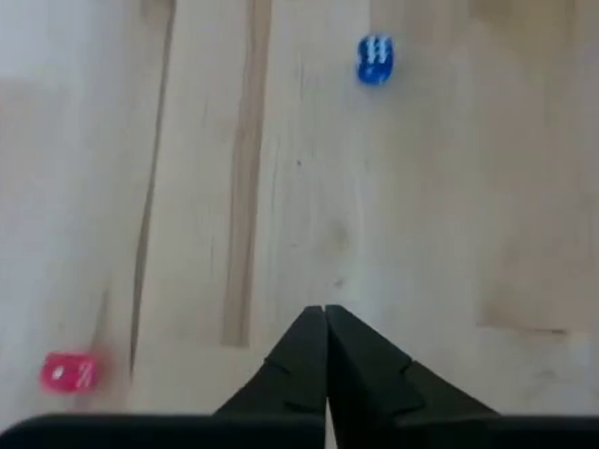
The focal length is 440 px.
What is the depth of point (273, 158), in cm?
18.2
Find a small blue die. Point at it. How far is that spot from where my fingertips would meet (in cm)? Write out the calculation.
Where the fingertips would meet: pixel (326, 321), depth ≈ 11.0 cm
Small blue die: pixel (377, 45), depth ≈ 17.6 cm
Forward = object depth - fingertip depth = 17.6 - 11.0 = 6.6 cm
Right of the fingertips ≈ 2.7 cm
Down from the fingertips ≈ -10.0 cm
Total distance = √(forward² + right² + down²) = √(6.6² + 2.7² + (-10.0)²) = 12.3 cm
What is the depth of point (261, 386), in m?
0.066
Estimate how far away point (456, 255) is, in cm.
17.2
